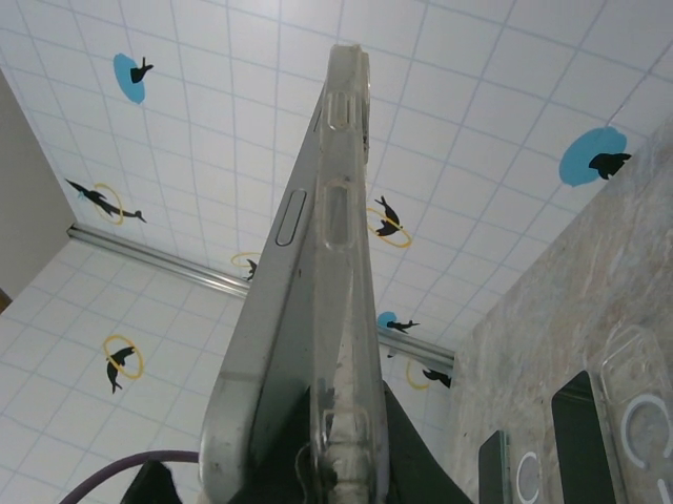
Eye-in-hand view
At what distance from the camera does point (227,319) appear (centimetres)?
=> In camera coordinates, point (227,319) has a depth of 93.5 centimetres.
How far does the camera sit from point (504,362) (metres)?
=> The estimated depth of point (504,362) from the camera is 0.625 metres.
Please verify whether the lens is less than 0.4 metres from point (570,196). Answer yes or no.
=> no
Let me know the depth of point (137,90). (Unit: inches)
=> The distance from the camera to point (137,90) is 25.0 inches.
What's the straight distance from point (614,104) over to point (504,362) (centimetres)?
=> Between point (614,104) and point (504,362), the distance is 38.0 centimetres.
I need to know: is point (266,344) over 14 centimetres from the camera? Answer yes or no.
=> no
